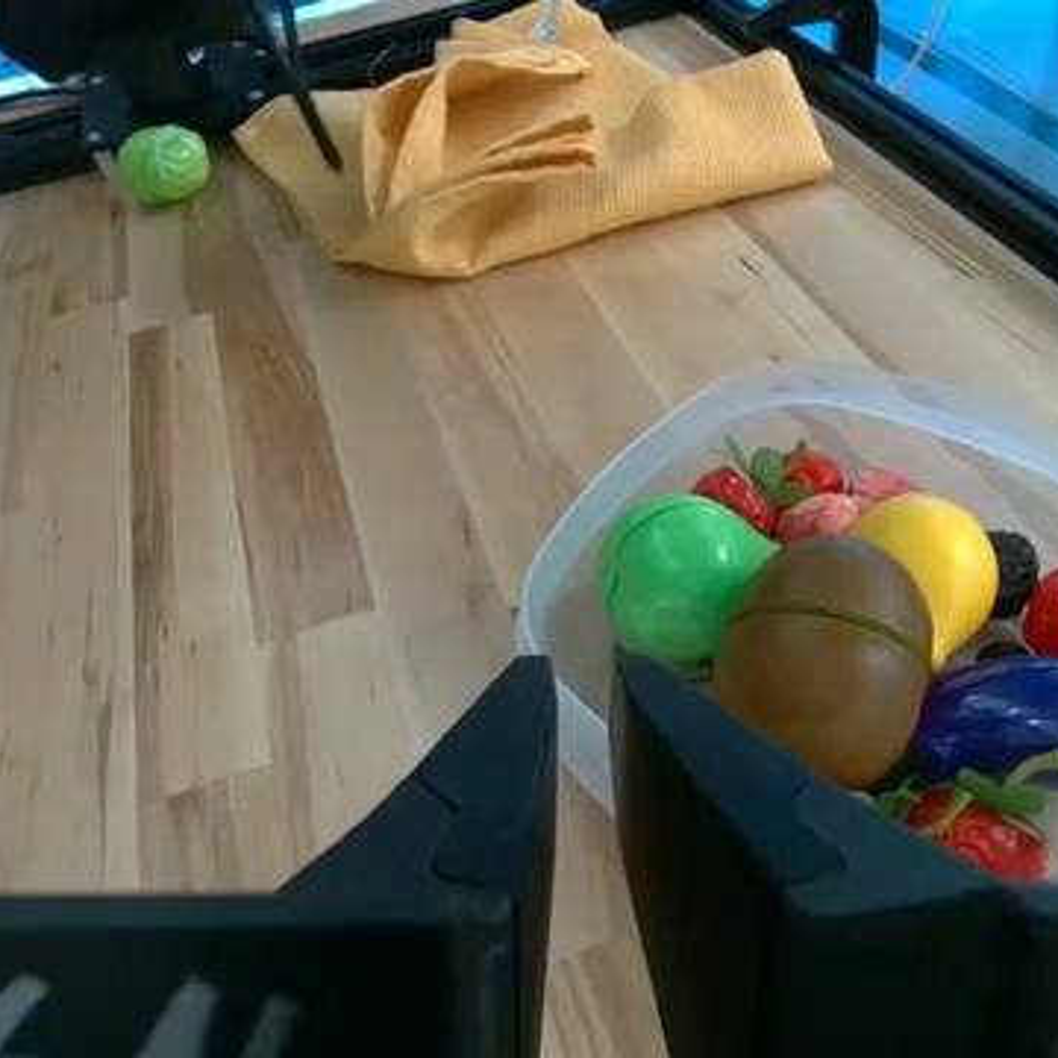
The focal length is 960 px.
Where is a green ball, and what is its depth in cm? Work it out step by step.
Position in the image: (163, 151)
Opposite edges: (119, 166), (207, 166)
Span in the image = 207 - 119 = 88 px
Real span ~ 5.3 cm
Depth = focal length * real span / span in the image = 960 * 5.3 / 88 = 57.8 cm
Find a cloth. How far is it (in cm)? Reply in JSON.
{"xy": [533, 145], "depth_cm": 46.1}
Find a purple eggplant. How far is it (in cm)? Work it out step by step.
Position in the image: (1018, 706)
Opposite edges: (1023, 760), (1029, 657)
Span in the image = sqrt((1029 - 1023)**2 + (760 - 657)**2) = 103 px
Real span ~ 2.7 cm
Depth = focal length * real span / span in the image = 960 * 2.7 / 103 = 25.2 cm
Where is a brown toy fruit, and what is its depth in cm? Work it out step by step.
Position in the image: (821, 665)
Opposite edges: (742, 607), (921, 696)
Span in the image = sqrt((921 - 742)**2 + (696 - 607)**2) = 200 px
Real span ~ 4.6 cm
Depth = focal length * real span / span in the image = 960 * 4.6 / 200 = 22.1 cm
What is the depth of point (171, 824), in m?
0.296
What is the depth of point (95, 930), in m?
0.036
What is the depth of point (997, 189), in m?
0.448
